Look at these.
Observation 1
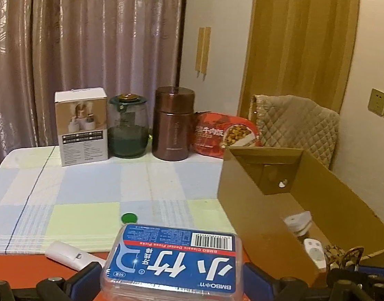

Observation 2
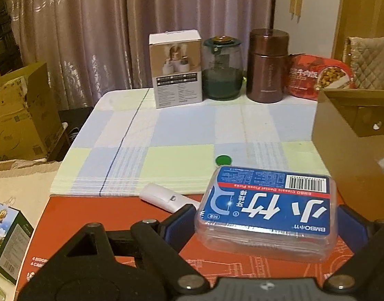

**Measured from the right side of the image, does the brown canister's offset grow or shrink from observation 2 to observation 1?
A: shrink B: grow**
B

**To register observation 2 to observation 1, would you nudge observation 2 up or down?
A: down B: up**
A

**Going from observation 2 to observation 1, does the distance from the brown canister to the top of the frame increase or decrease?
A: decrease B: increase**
B

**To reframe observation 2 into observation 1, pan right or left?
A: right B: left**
A

